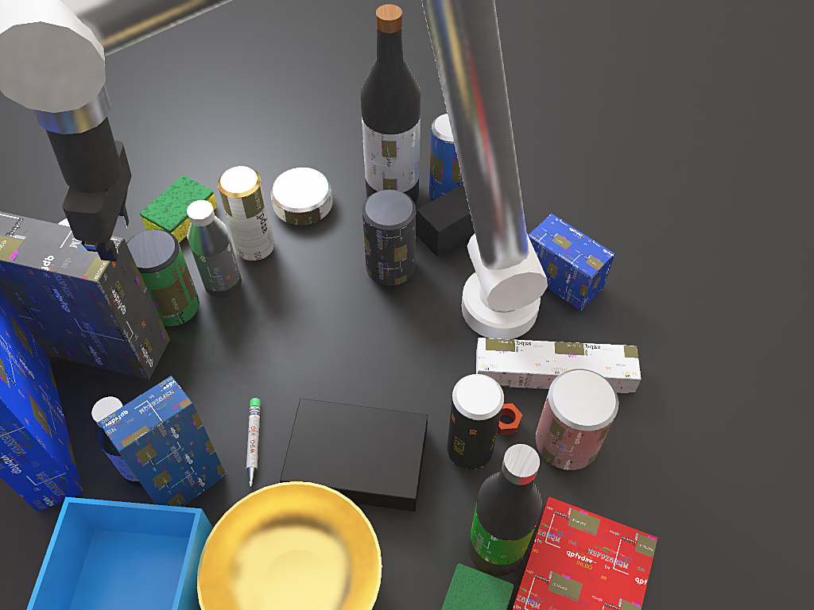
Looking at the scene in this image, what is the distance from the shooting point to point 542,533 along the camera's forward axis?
83.8 centimetres

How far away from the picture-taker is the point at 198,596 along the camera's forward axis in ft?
2.536

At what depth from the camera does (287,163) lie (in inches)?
46.79

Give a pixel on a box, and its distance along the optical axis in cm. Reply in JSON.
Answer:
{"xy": [571, 260], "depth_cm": 99.2}

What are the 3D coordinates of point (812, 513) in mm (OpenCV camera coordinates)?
(449, 231, 883)

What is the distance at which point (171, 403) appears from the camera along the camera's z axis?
0.762 metres

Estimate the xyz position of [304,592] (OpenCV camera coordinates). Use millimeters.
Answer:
(-106, 300, 830)

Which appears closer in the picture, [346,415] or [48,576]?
[48,576]

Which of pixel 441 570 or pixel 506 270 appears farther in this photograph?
pixel 506 270

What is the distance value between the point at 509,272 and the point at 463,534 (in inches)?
11.68

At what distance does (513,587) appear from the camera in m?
0.802

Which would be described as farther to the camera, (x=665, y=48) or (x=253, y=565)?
(x=665, y=48)

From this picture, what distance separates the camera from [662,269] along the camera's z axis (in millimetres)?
1076

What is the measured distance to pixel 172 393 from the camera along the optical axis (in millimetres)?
769

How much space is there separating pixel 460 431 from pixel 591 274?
0.917 feet

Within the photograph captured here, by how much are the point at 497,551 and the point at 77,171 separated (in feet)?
1.691

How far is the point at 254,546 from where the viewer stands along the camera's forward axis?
33.41 inches

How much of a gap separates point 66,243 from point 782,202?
951mm
